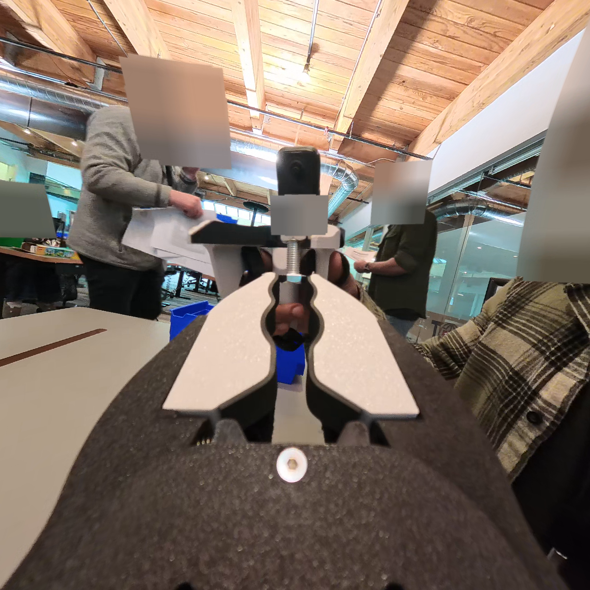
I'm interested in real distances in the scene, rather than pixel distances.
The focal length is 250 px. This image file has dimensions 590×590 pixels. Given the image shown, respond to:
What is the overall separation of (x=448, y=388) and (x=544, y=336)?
28.4 cm

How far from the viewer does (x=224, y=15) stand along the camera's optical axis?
2.533 metres

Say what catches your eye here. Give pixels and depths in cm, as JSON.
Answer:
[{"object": "bolt", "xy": [292, 257], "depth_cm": 14.1}]

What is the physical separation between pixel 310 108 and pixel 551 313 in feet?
13.928

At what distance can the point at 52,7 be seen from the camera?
2.870 m

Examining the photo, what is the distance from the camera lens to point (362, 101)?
317.2 centimetres

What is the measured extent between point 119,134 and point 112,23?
3.673 m

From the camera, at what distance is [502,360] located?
0.282m

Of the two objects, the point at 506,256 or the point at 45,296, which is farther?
the point at 506,256

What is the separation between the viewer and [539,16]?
1966 millimetres

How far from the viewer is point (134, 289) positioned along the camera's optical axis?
106.7 centimetres

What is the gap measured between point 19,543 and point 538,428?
414 millimetres

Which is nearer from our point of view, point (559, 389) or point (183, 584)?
point (183, 584)

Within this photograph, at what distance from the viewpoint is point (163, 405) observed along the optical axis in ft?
0.208

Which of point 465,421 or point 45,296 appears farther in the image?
point 45,296

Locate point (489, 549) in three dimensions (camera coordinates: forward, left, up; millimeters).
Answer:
(40, -31, -41)

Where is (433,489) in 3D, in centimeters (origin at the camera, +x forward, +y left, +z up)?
(4.7, -2.6, -3.7)

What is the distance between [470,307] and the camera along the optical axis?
3250 mm
